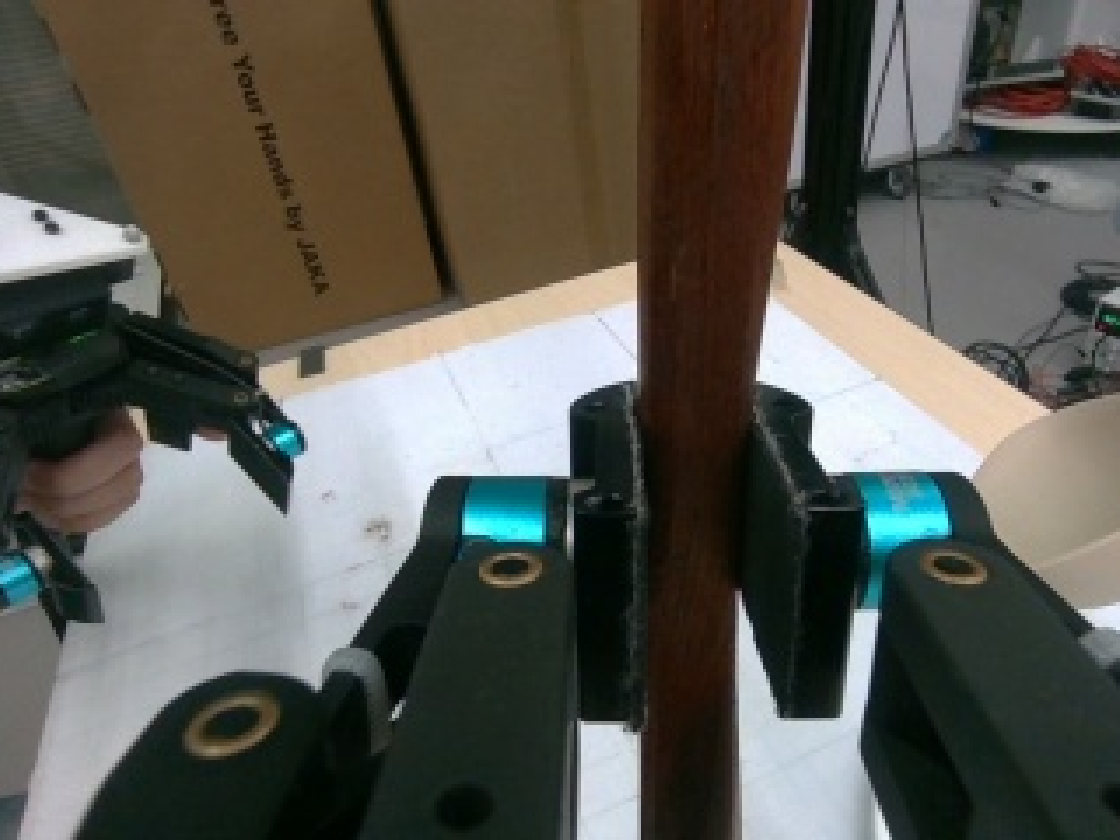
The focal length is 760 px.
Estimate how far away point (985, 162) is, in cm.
251.0
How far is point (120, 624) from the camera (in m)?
0.405
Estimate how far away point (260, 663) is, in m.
0.376
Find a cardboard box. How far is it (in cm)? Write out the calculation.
Position in the image: (232, 85)
Endpoints: (125, 181), (394, 116)
Span in pixels = sqrt((394 - 125)^2 + (181 - 116)^2) = 277 px
Physical span: about 59.3 cm
Depth = focal length * physical span / span in pixels = 760 * 59.3 / 277 = 162.7 cm
